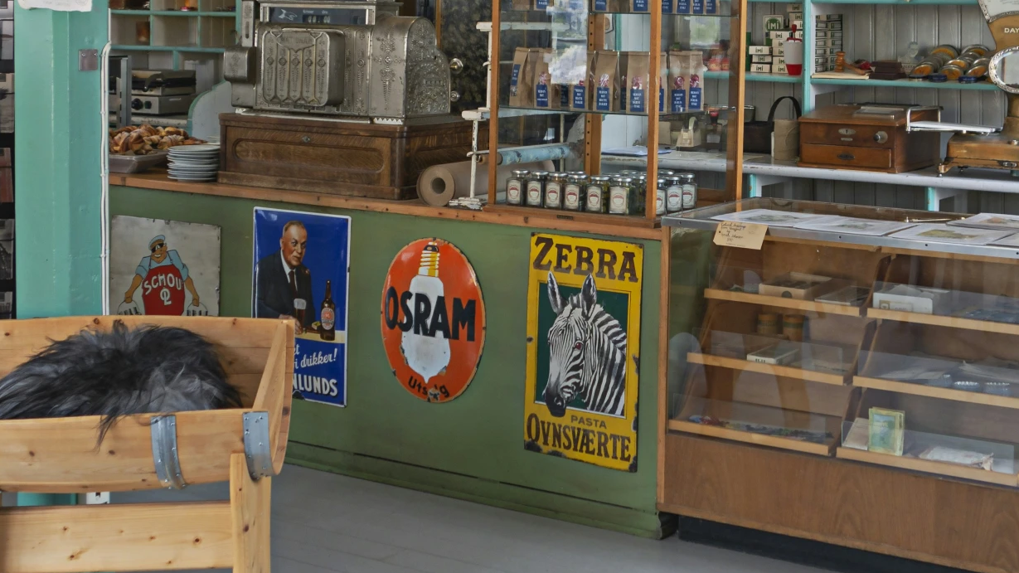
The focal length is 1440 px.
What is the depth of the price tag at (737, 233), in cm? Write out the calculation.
Edges: (714, 231), (765, 237)
Actual span: about 15.2 cm
Span in the image = sqrt((765 - 714)^2 + (237 - 231)^2) = 51 px
Depth = focal length * actual span / span in the image = 1440 * 15.2 / 51 = 429.2 cm
